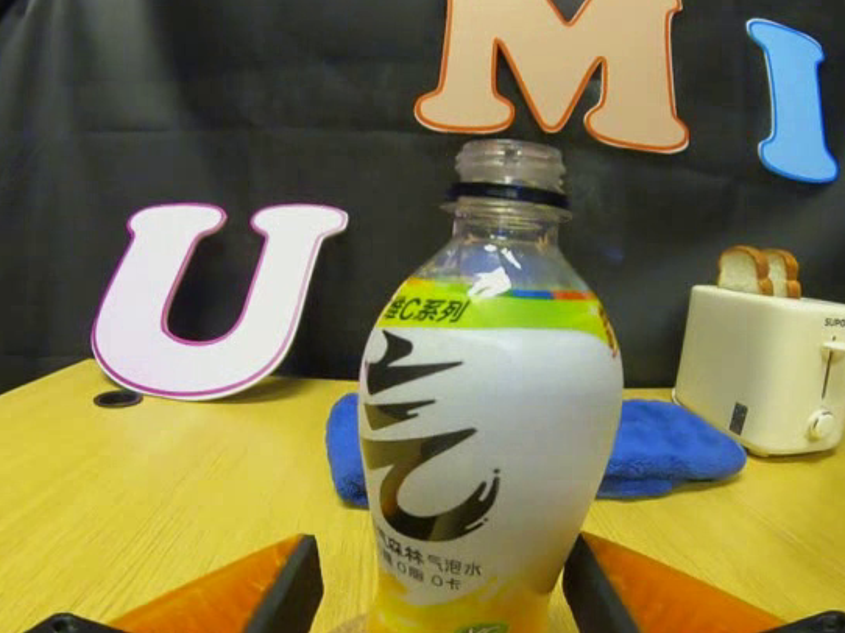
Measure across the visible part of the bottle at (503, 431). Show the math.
Real span: about 5.5 cm
Edges: (359, 431), (616, 431)
Apparent span = 616 - 359 = 257 px
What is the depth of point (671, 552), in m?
0.250
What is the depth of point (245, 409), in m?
0.463
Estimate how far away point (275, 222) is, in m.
0.576
